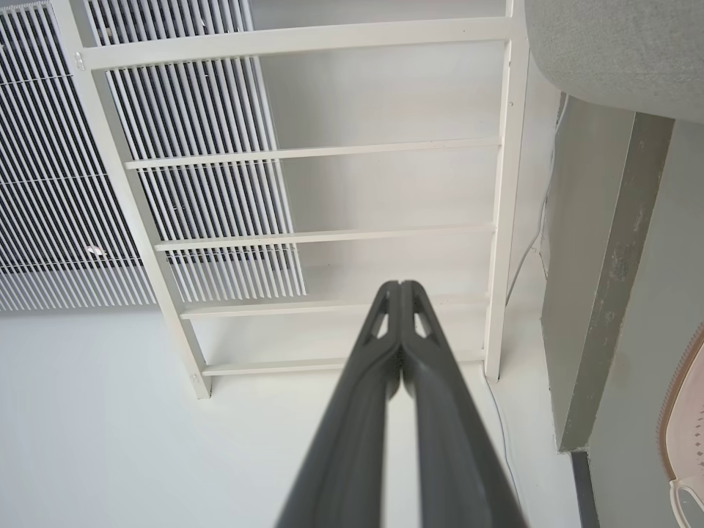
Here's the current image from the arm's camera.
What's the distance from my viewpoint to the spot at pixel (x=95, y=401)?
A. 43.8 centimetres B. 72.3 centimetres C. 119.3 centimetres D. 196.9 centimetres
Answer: C. 119.3 centimetres
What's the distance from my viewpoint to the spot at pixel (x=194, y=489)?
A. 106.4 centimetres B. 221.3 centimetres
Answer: A. 106.4 centimetres
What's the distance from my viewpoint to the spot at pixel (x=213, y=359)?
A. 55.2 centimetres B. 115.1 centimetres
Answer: B. 115.1 centimetres
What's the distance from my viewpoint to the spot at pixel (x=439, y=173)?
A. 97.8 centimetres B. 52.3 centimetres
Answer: A. 97.8 centimetres
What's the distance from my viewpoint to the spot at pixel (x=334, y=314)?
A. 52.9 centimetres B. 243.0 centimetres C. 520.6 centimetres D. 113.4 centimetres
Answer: D. 113.4 centimetres
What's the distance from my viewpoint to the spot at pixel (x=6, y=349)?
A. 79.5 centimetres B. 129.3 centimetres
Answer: B. 129.3 centimetres
